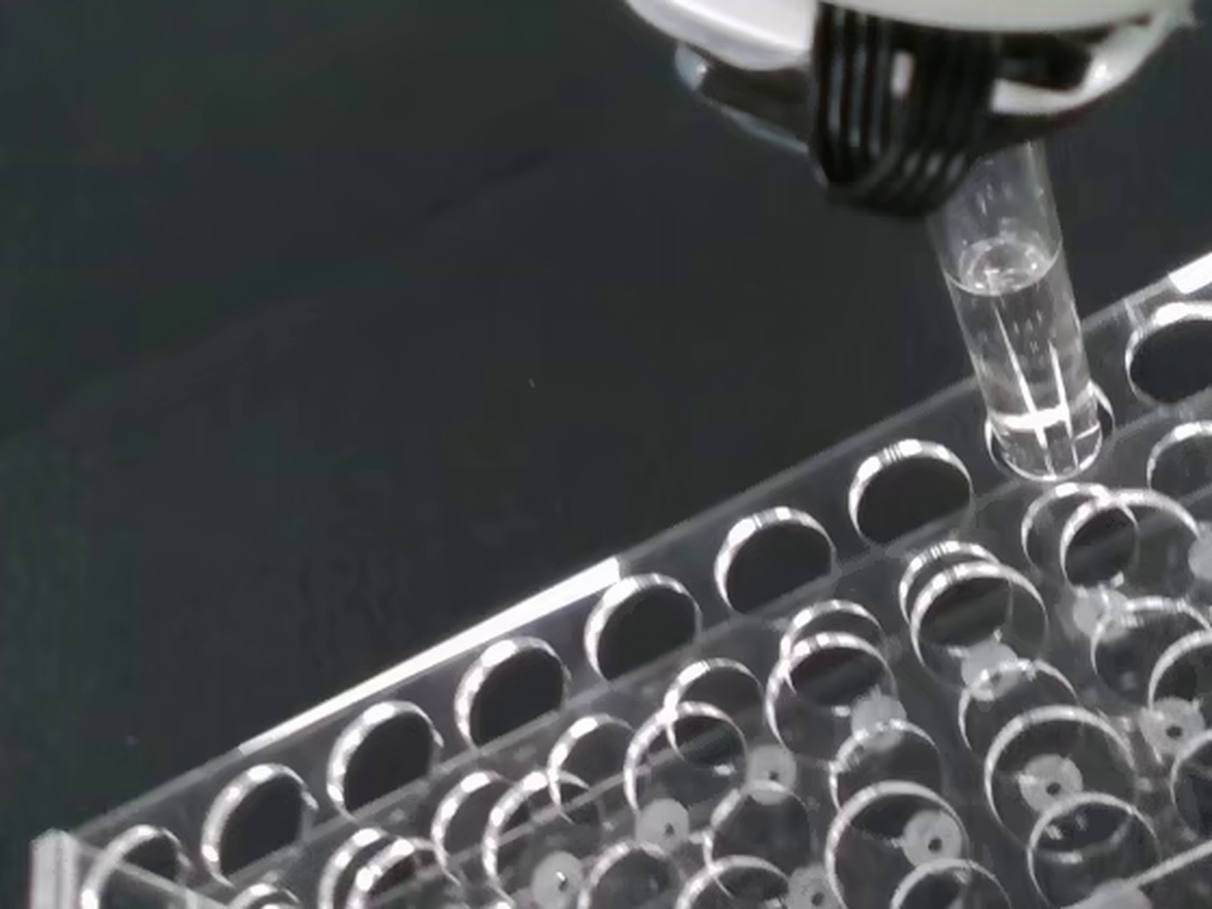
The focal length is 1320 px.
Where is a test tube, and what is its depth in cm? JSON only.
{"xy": [1013, 312], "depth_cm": 18.1}
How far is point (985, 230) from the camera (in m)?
0.169
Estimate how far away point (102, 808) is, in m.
0.323
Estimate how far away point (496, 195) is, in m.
0.404
